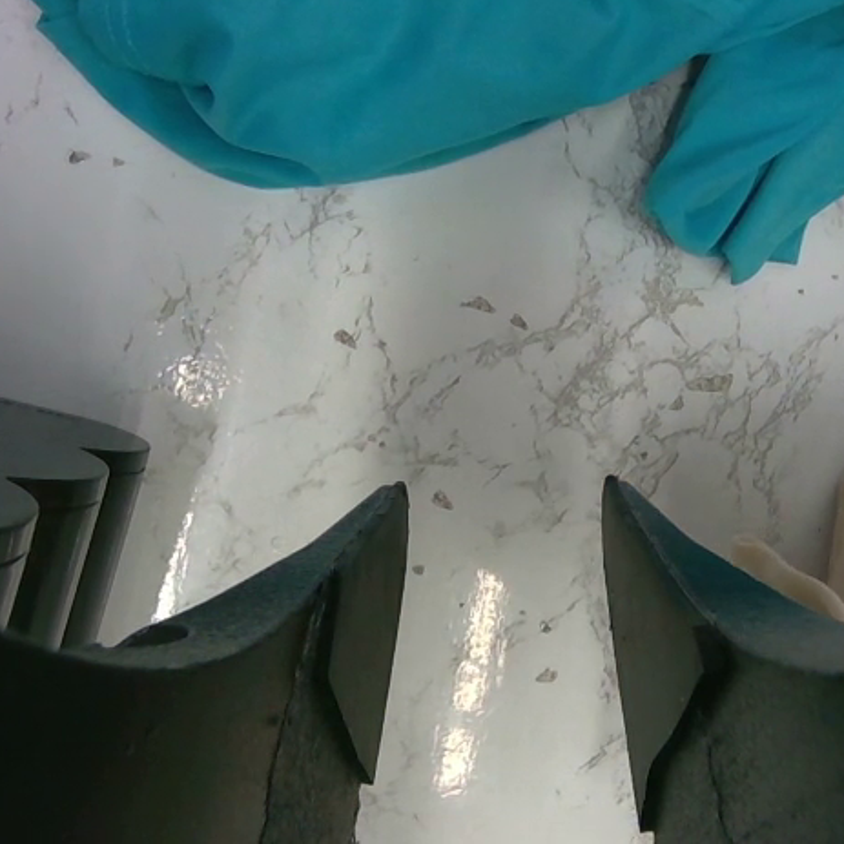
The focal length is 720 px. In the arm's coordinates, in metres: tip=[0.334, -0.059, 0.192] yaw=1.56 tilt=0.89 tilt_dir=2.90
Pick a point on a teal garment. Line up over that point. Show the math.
Teal garment: pixel (283, 77)
Where the gripper would land: (397, 442)
Offset right in the image ≈ -0.046 m
Offset up in the image ≈ 0.138 m
Image right, in the arm's axes = (cos(yaw), sin(yaw)) = (cos(1.56), sin(1.56)) = (0.011, 1.000)
Image up, in the arm's axes = (-sin(yaw), cos(yaw)) = (-1.000, 0.011)
Move = offset right × image right + offset up × image up = -0.046 × (0.011, 1.000) + 0.138 × (-1.000, 0.011) = (-0.139, -0.044) m
Goal = tip + move = (0.334, -0.059) + (-0.139, -0.044) = (0.195, -0.103) m
Distance to move = √((-0.139)² + (-0.044)²) = 0.146 m
Already lined up (within 0.02 m)? 0.146 ≥ 0.02, so no
